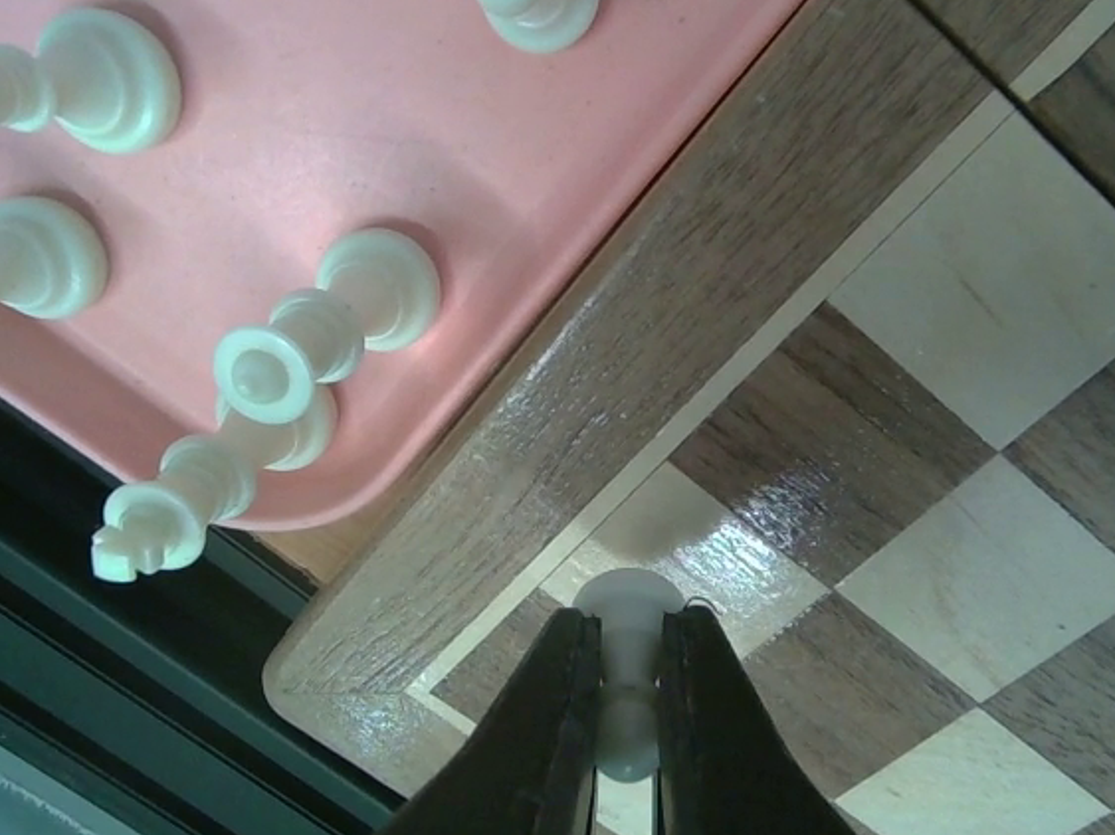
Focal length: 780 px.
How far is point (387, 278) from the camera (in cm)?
11.4
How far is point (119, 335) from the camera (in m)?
0.13
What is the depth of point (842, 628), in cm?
11.2
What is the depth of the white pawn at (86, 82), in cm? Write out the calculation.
True span ≈ 1.9 cm
Opposite edges: (86, 8), (86, 143)
Span in pixels = 143 − 8 = 135 px
Distance = focal length × true span / span in pixels = 780 × 1.9 / 135 = 11.0 cm
